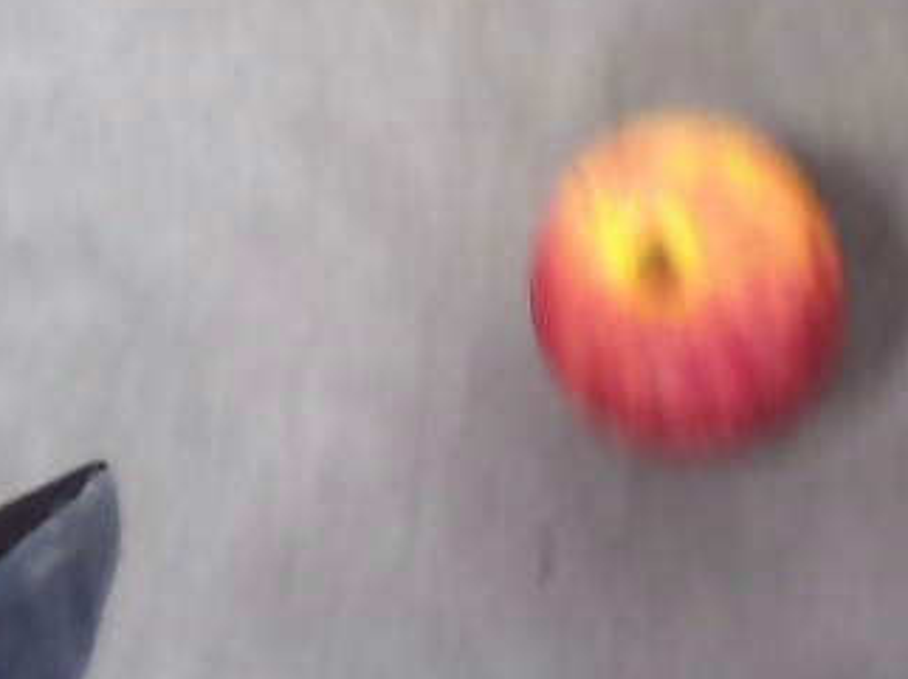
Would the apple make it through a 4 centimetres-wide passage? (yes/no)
no

